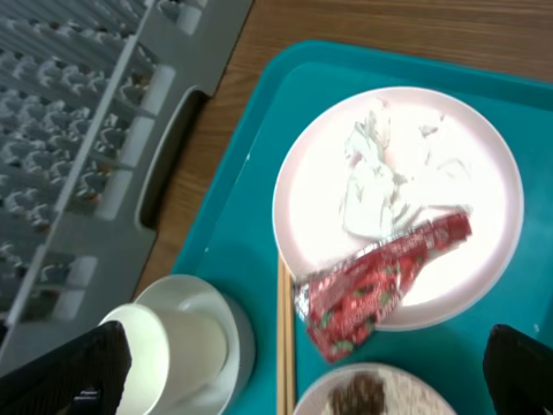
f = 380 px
I need to know which of the surface at (242, 243) and the surface at (482, 319) is farther from the camera. Answer: surface at (242, 243)
Distance from camera to the surface at (233, 271): does it exceed 83 cm? Answer: No
Please report the distance between the lens and the surface at (254, 19). Use cm. Answer: 40.8
Does the surface at (427, 96) lie farther from the camera than the surface at (327, 74)? Answer: No
How far off is the surface at (233, 271) from the surface at (482, 319) in cm? Answer: 20.8
